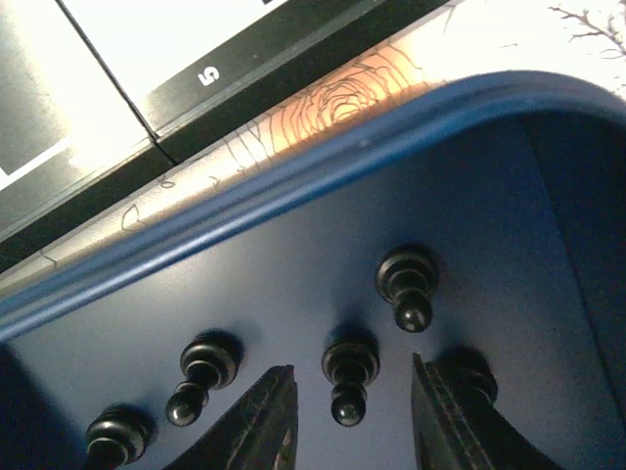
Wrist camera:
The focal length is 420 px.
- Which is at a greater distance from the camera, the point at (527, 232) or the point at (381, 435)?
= point at (381, 435)
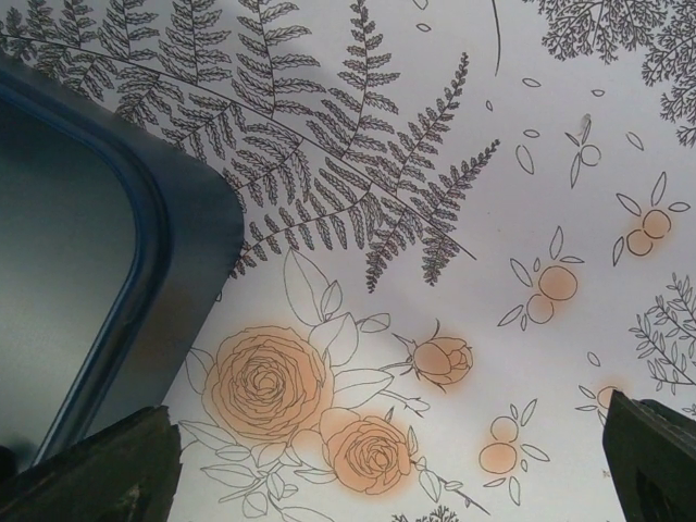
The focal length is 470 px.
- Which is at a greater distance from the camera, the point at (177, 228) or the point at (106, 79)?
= point at (106, 79)
